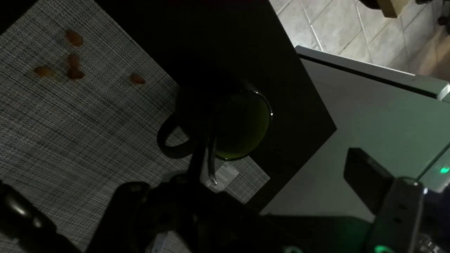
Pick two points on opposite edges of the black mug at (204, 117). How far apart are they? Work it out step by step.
Physical size ~ 11.5 cm
Edges: (176, 103), (258, 144)
Apparent size = sqrt((258 - 176)**2 + (144 - 103)**2) = 92 px
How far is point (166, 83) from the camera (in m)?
0.338
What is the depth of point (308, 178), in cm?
64.4
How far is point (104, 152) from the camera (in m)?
0.337
